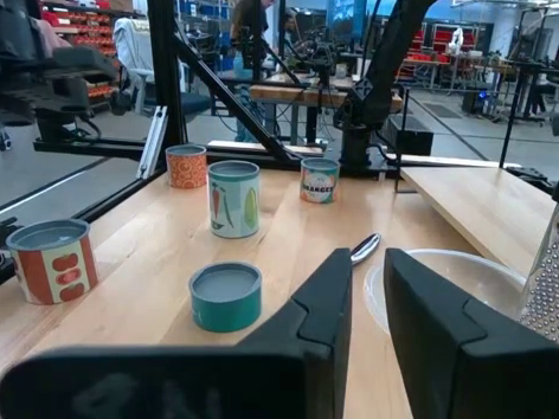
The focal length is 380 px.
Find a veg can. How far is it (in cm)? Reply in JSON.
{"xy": [235, 175], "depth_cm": 46.5}
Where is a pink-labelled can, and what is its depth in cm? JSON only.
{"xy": [50, 246], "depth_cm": 33.5}
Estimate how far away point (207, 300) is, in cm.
32.2
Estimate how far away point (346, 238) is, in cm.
51.3
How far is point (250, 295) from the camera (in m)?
0.335
